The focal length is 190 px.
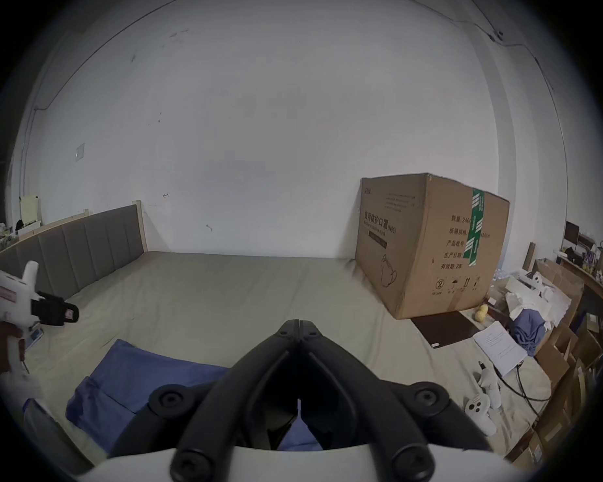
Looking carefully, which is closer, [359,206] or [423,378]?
[423,378]

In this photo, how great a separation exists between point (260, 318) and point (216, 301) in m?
0.20

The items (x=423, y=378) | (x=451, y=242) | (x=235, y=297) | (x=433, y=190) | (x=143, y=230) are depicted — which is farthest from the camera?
(x=143, y=230)

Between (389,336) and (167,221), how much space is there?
4.563 feet

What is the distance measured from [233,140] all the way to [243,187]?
11.53 inches

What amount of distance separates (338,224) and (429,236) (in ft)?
2.13

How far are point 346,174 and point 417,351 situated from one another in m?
0.94

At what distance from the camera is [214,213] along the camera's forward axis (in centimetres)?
105.6

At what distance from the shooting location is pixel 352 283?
32.18 inches

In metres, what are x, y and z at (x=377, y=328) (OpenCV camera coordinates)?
(0.246, 0.280, 0.521)

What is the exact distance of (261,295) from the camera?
2.258 ft

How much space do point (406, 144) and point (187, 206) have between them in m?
1.45

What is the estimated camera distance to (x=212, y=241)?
1.10 m

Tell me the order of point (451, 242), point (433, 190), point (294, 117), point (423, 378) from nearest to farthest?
point (423, 378) < point (433, 190) < point (451, 242) < point (294, 117)

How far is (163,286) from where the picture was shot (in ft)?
2.19

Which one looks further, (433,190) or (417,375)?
(433,190)

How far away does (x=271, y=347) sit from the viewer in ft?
0.26

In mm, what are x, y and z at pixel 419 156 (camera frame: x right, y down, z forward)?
(766, -552, 973)

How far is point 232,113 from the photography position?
888 millimetres

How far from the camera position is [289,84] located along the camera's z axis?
84.5cm

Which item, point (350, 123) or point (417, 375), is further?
point (350, 123)

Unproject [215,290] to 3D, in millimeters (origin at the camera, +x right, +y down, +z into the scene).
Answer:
(-355, 203, 698)

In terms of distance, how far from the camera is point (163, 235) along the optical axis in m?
1.08
